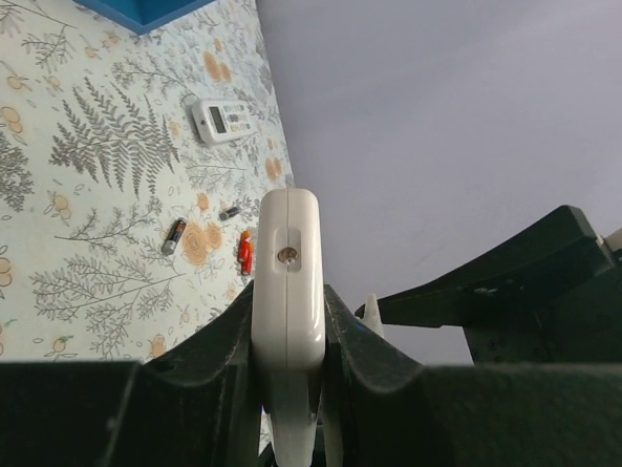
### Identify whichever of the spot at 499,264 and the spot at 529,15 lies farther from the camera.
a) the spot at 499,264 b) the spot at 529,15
b

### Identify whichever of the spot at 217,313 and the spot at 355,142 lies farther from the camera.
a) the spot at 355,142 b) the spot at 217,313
a

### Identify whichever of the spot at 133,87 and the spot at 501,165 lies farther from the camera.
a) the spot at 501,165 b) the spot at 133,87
a

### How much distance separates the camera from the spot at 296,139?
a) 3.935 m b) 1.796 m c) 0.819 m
c

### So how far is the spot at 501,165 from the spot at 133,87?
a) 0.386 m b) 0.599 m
b

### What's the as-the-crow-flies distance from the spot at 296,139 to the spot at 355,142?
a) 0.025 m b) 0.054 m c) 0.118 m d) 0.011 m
c

